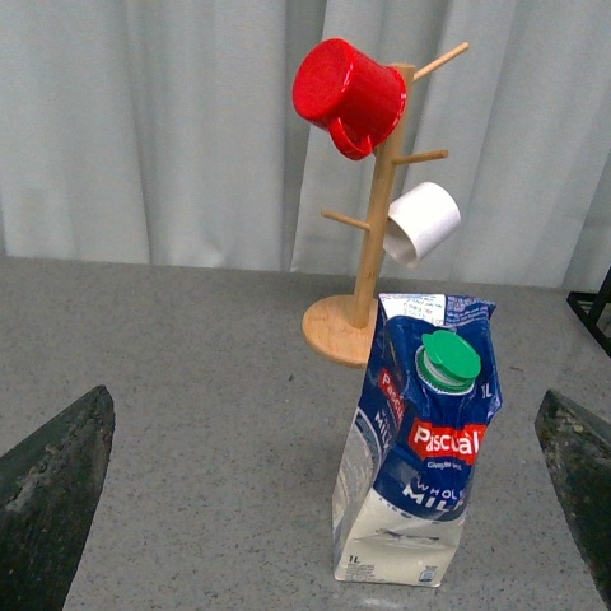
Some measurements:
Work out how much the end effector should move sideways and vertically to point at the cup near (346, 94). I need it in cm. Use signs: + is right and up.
(+4.6, +1.8)
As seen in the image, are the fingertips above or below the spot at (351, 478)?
Above
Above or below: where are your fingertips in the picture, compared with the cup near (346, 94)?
Below
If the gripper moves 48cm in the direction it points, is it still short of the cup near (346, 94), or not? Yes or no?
No
